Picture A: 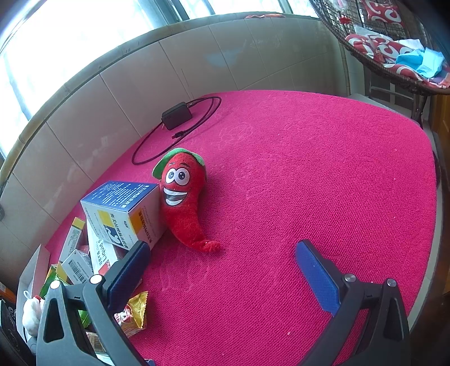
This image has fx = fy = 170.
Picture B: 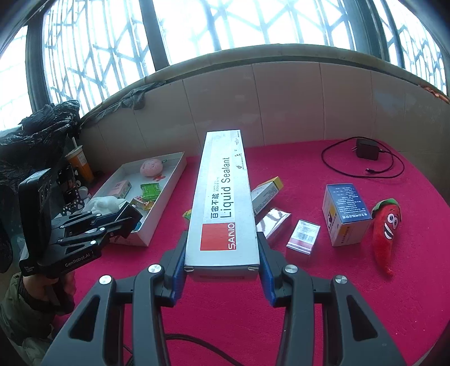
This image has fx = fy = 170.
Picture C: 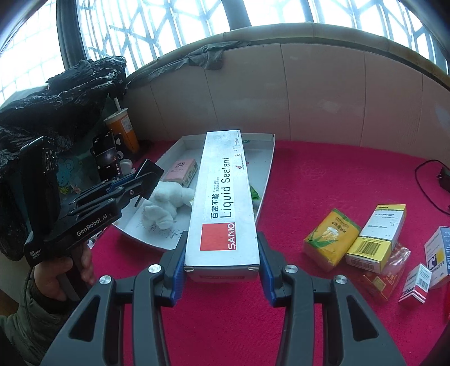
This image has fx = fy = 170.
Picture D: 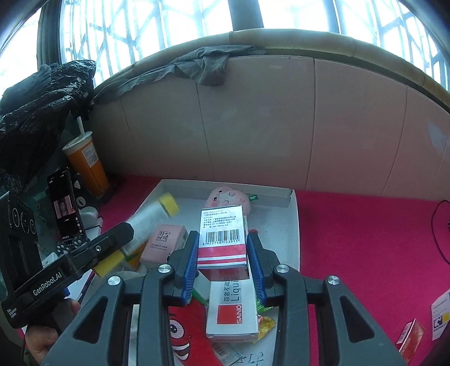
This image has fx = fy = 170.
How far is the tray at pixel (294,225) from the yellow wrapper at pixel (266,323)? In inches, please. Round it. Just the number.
5
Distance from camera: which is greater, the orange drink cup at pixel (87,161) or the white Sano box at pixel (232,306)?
orange drink cup
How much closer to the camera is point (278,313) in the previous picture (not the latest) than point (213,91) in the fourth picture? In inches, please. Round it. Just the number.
4
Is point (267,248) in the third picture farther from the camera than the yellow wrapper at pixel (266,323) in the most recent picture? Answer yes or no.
No
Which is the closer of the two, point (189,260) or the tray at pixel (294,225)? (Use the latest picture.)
point (189,260)
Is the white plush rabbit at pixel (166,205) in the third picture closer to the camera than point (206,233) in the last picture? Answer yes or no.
No
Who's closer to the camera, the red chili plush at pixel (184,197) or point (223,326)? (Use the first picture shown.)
point (223,326)
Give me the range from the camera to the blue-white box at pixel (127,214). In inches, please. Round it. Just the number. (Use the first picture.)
5
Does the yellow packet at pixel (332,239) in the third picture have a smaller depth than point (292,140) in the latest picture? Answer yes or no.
Yes
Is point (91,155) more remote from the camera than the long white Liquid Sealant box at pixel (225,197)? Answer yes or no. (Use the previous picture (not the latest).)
Yes
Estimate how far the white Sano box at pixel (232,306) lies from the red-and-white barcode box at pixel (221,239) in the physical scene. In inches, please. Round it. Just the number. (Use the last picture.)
3
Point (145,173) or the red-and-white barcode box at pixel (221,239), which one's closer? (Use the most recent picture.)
red-and-white barcode box at pixel (221,239)
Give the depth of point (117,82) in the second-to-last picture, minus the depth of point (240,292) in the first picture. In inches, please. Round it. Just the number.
11
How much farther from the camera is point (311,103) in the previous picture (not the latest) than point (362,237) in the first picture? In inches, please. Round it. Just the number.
9
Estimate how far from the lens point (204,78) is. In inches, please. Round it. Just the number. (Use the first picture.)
20
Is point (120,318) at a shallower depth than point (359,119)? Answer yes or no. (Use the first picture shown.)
Yes
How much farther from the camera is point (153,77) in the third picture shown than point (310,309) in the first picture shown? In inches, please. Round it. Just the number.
13
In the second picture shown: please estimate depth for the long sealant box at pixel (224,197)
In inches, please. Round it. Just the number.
5
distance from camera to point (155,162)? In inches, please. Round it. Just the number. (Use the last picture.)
16
